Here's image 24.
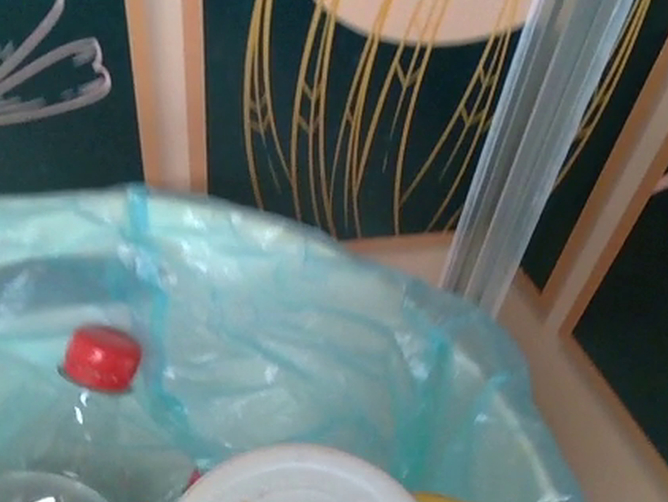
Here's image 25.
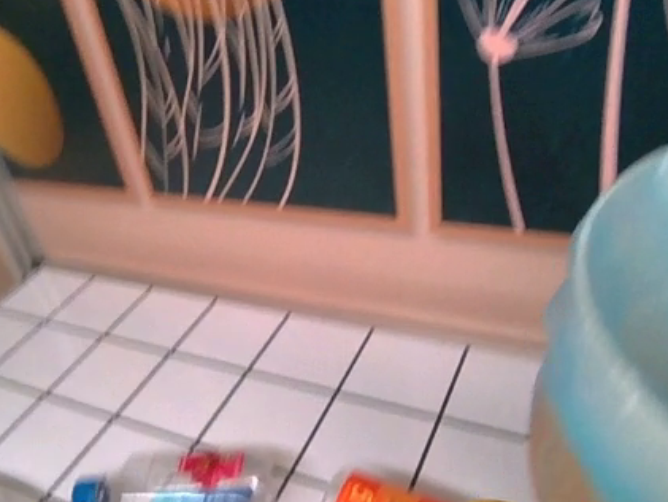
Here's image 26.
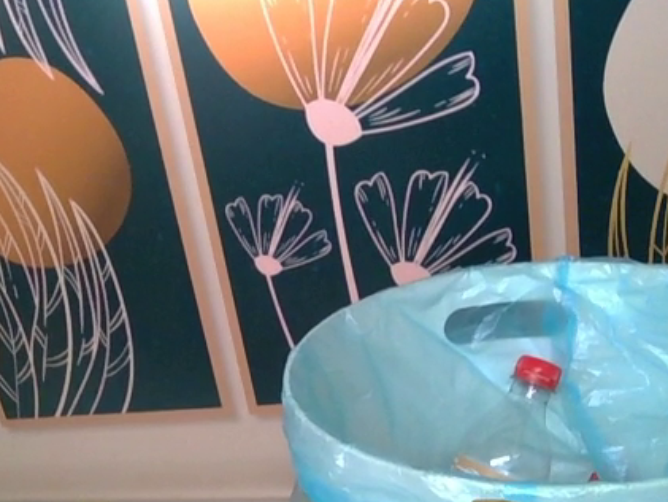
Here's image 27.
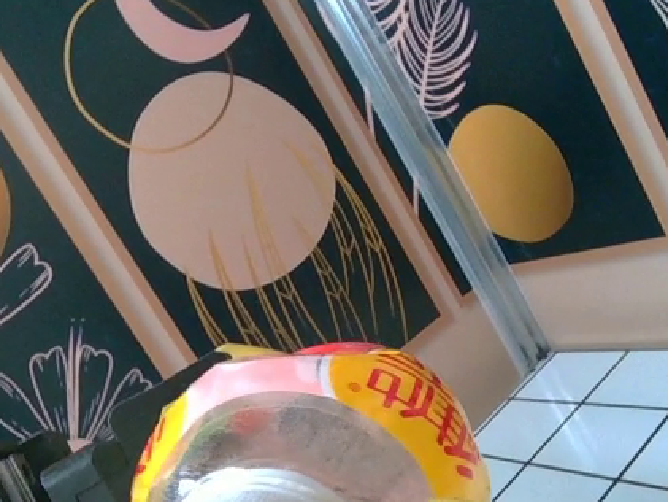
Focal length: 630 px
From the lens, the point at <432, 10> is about twenty-nine inches away.
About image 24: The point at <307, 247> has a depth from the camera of nine inches.
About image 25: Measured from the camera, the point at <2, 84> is thirty inches away.
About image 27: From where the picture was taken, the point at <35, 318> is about twenty-three inches away.
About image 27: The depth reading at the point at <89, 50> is twenty-six inches.
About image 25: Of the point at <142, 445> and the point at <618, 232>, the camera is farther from the point at <142, 445>.
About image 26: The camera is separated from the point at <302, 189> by twenty-five inches.
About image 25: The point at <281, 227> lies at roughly twenty-eight inches from the camera.
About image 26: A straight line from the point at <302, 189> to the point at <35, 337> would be fifteen inches long.
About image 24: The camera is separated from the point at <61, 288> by nine inches.
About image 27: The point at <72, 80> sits twenty-five inches from the camera.
